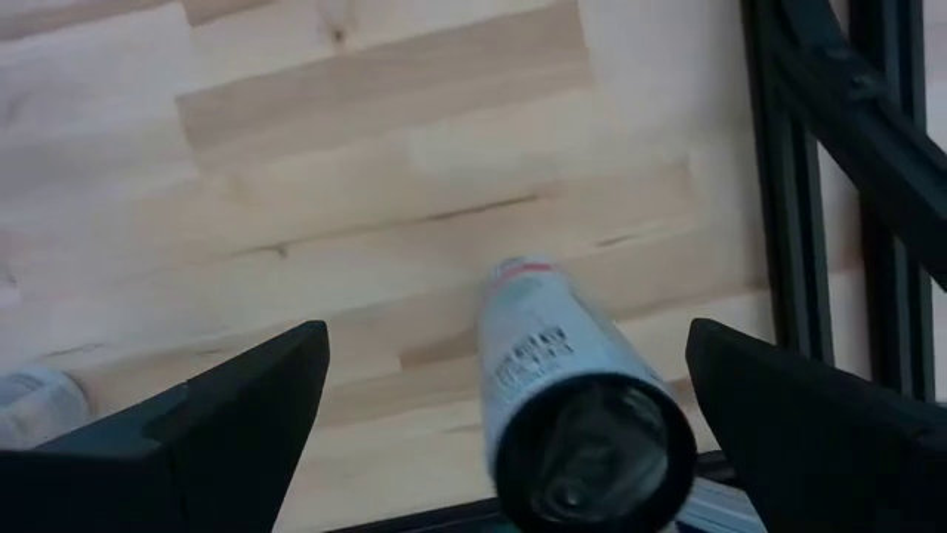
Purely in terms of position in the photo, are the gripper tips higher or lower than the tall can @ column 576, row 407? higher
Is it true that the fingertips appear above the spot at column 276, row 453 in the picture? yes
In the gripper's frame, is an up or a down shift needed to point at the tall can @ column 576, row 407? down
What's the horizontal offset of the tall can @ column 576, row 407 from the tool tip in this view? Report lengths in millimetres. 18 millimetres right
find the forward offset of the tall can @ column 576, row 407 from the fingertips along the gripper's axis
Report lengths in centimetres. 1.2 centimetres
